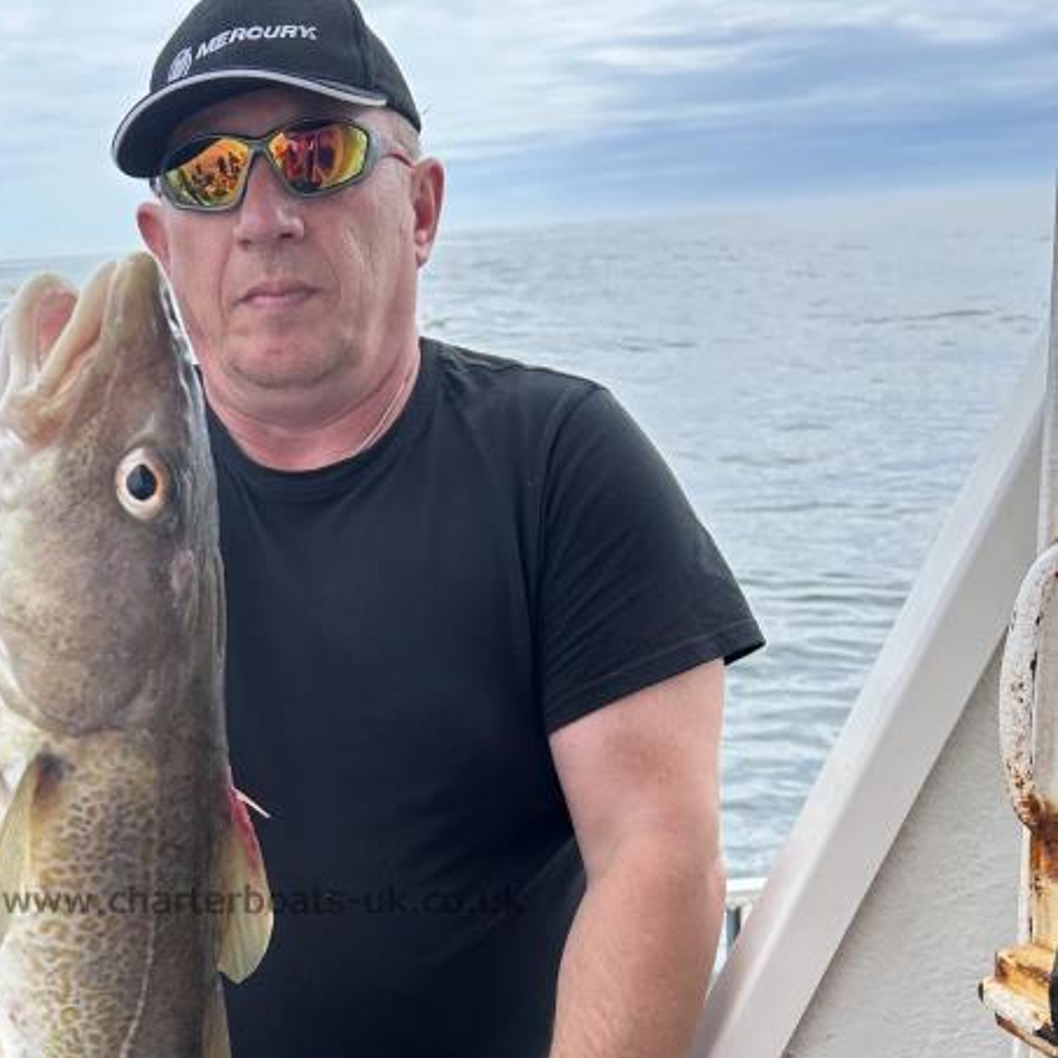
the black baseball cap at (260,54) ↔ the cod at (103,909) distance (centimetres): 48.2
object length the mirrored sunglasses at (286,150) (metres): 0.141
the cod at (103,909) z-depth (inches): 58.0
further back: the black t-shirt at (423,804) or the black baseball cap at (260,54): black t-shirt
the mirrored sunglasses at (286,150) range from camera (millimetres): 1567
